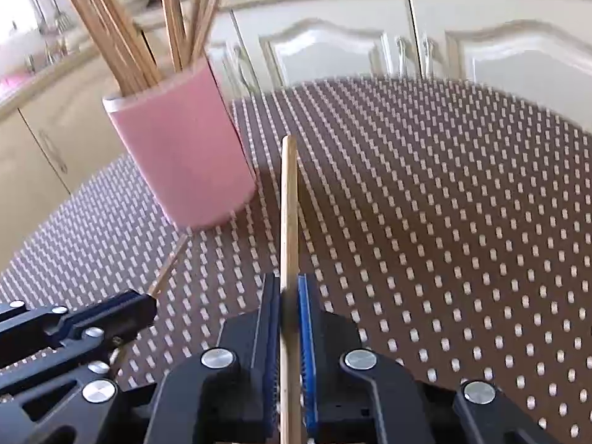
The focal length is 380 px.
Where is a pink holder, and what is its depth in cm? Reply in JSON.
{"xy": [178, 130], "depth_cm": 24.0}
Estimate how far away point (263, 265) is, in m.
0.238
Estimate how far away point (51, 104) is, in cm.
86.5
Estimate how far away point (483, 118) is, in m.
0.290
